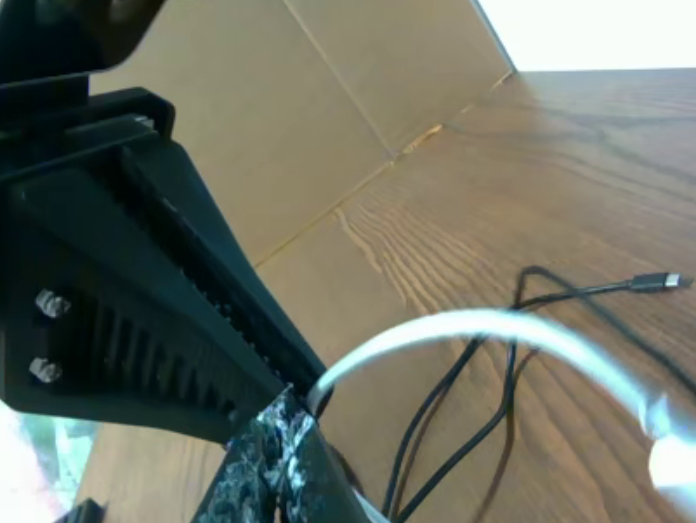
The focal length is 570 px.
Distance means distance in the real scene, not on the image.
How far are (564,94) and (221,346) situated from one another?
68.8 centimetres

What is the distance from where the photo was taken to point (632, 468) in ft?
0.976

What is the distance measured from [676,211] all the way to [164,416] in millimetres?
413

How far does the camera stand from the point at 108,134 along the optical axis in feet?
0.449

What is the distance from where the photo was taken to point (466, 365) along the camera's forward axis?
0.426m

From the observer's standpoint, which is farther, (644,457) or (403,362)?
(403,362)

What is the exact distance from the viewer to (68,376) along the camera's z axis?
13.1cm

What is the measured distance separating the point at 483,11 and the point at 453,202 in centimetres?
36.0

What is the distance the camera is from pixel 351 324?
1.875ft

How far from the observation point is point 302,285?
721 mm

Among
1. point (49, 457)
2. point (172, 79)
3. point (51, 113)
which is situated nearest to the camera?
point (51, 113)

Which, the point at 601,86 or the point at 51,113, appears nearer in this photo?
the point at 51,113

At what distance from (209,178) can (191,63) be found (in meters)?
0.167

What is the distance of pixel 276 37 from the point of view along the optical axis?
0.796m

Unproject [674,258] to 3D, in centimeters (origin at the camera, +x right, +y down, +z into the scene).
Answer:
(20.8, -0.2, 39.6)

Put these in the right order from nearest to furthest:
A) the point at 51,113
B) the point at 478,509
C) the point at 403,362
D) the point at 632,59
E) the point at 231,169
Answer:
the point at 51,113, the point at 478,509, the point at 403,362, the point at 632,59, the point at 231,169

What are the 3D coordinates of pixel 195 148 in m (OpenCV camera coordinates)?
(-0.230, -0.169, 0.821)

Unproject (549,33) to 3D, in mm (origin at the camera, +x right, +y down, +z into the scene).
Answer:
(249, -287, 751)

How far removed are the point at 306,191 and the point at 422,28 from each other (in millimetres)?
289

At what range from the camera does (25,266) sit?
110 millimetres

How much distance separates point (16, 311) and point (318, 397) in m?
0.071

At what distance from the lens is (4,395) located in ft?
0.416

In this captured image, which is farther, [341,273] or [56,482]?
[56,482]
